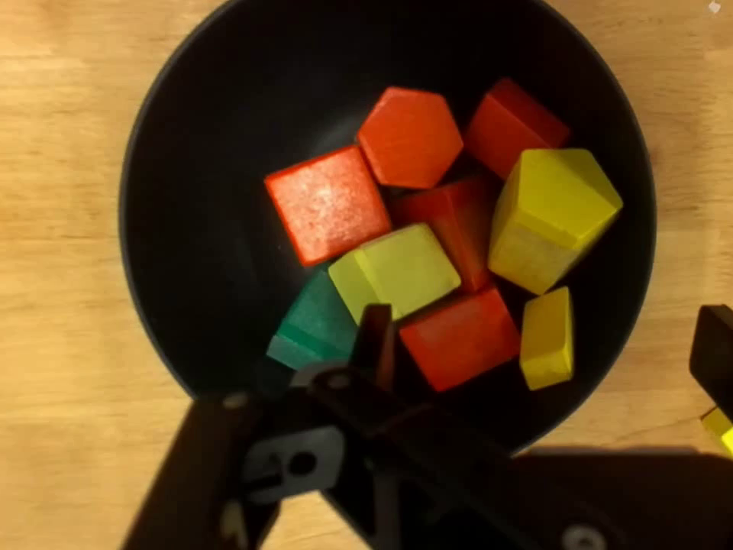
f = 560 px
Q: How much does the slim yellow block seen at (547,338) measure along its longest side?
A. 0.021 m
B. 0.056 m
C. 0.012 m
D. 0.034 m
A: D. 0.034 m
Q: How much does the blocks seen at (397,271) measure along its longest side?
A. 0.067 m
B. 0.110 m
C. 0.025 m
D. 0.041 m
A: D. 0.041 m
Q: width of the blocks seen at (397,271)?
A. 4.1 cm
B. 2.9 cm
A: B. 2.9 cm
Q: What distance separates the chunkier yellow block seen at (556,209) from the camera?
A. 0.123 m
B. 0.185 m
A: B. 0.185 m
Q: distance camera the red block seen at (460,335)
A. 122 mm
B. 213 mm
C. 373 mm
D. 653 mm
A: B. 213 mm
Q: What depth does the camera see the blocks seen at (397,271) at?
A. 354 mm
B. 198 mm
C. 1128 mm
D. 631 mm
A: B. 198 mm
